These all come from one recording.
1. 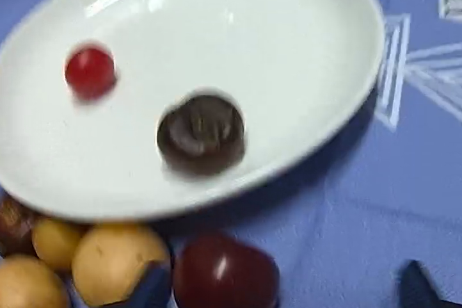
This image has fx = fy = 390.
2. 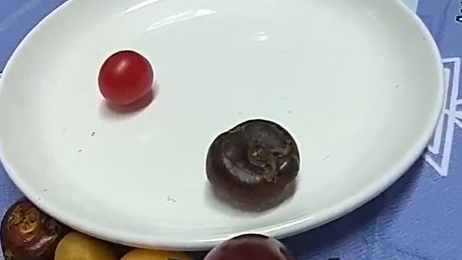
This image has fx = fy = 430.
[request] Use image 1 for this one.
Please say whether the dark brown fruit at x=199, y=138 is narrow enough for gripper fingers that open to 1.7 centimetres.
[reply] No.
